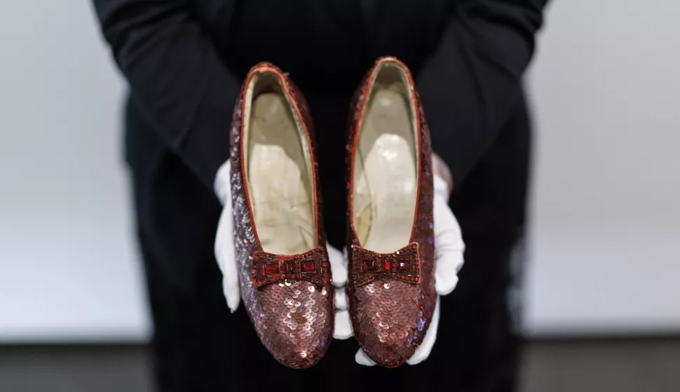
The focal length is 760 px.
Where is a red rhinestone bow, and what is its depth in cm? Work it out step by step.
Pixel: (290, 267)
Opposite edges: (252, 269), (328, 266)
Size in pixels = √((328 − 252)² + (269 − 266)²) = 76 px
Real size ≈ 5.5 cm
Distance = focal length × real size / size in pixels = 760 × 5.5 / 76 = 55.0 cm
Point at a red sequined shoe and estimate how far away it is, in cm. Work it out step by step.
Pixel: (389, 215)
Opposite edges: (387, 57), (391, 365)
Size in pixels = √((391 − 387)² + (365 − 57)²) = 308 px
Real size ≈ 24.2 cm
Distance = focal length × real size / size in pixels = 760 × 24.2 / 308 = 59.7 cm
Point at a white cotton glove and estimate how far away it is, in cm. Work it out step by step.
Pixel: (442, 273)
Opposite edges: (355, 359), (457, 221)
Size in pixels = √((457 − 355)² + (359 − 221)²) = 172 px
Real size ≈ 13.3 cm
Distance = focal length × real size / size in pixels = 760 × 13.3 / 172 = 58.8 cm
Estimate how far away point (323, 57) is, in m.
0.63
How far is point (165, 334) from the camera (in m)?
0.75
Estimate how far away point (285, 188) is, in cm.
63.4
